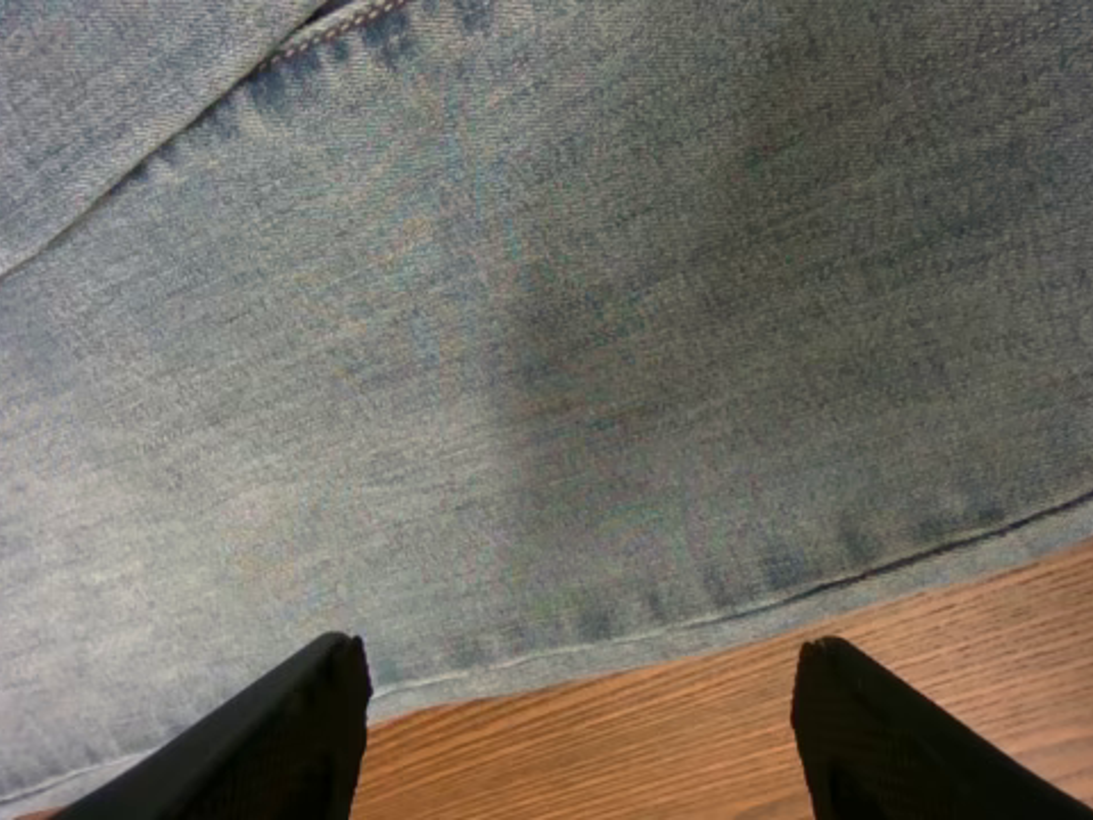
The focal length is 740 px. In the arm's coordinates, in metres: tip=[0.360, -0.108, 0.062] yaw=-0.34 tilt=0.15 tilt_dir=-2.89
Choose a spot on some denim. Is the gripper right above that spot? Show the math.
Denim: pixel (577, 338)
Going straight down, the gripper lands at: (619, 415)
Gap right in the image ~ -0.009 m
Gap up in the image ~ 0.017 m
Image right, in the arm's axes = (cos(yaw), sin(yaw)) = (cos(-0.34), sin(-0.34)) = (0.943, -0.333)
Image up, in the arm's axes = (-sin(yaw), cos(yaw)) = (0.333, 0.943)
Move = gap right * image right + gap up * image up = -0.009 * (0.943, -0.333) + 0.017 * (0.333, 0.943) = (-0.003, 0.019) m
Target = tip + move = (0.360, -0.108) + (-0.003, 0.019) = (0.357, -0.089) m
Distance to move = sqrt((-0.003)**2 + 0.019**2) = 0.019 m
Lined up (within 0.02 m)? 0.019 < 0.02, so yes
